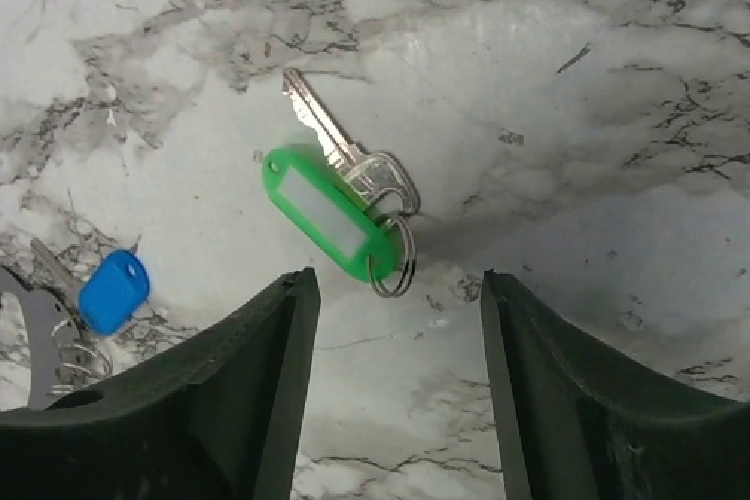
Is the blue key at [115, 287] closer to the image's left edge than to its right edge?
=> yes
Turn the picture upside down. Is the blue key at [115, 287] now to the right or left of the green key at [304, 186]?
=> right
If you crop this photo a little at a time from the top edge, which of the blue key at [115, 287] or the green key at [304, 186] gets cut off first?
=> the green key
